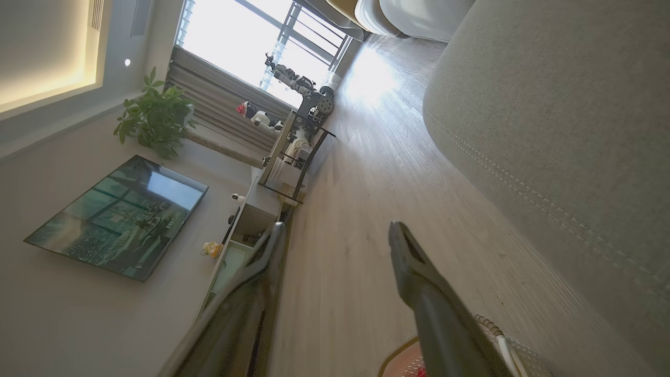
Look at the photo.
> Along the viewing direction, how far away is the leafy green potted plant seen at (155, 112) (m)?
2.98 m
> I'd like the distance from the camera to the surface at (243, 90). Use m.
3.56 m
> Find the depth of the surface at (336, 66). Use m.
3.49 m
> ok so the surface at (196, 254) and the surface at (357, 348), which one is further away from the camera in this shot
the surface at (196, 254)
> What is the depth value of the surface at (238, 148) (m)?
3.31 m
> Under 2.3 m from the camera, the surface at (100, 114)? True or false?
false
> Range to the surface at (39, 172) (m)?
2.15 m
